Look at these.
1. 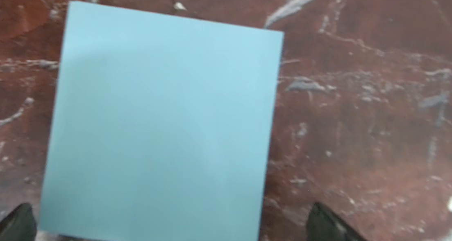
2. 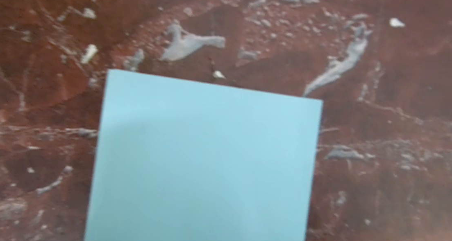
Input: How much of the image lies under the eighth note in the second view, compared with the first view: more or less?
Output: less
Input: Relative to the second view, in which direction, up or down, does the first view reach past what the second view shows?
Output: down
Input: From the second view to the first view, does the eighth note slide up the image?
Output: yes
